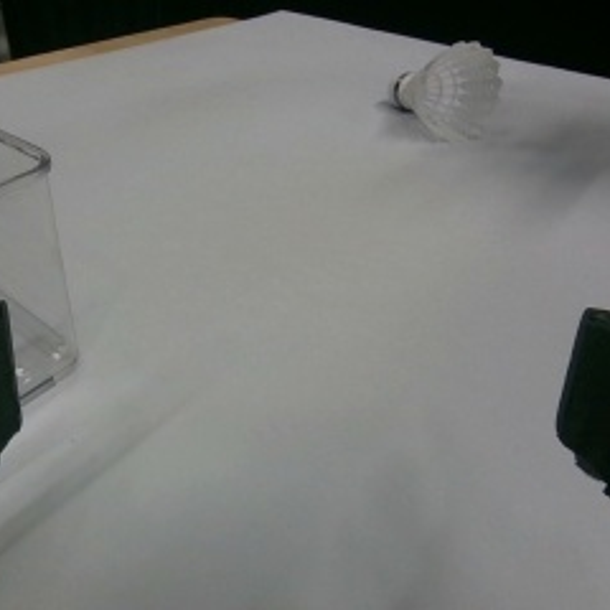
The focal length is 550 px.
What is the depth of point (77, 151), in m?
0.337
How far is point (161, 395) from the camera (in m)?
0.192
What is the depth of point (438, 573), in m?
0.149
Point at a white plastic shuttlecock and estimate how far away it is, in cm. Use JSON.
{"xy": [448, 92], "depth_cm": 38.0}
